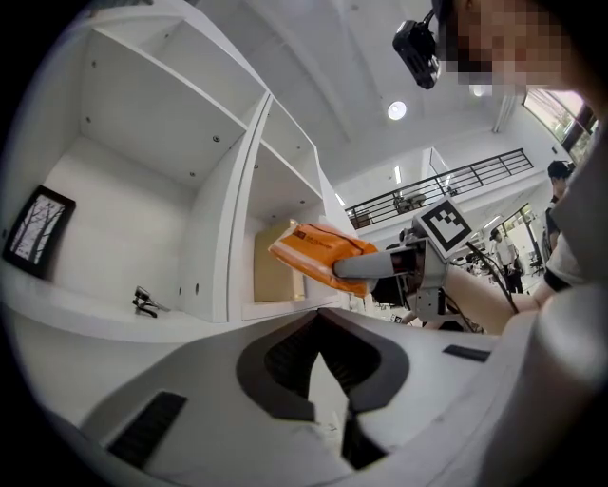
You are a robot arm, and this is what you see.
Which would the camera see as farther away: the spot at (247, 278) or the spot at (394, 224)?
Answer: The spot at (394, 224).
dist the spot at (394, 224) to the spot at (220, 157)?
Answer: About 3960 millimetres.
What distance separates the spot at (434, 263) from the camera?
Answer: About 130 millimetres.
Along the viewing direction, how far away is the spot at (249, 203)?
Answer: About 403 millimetres.
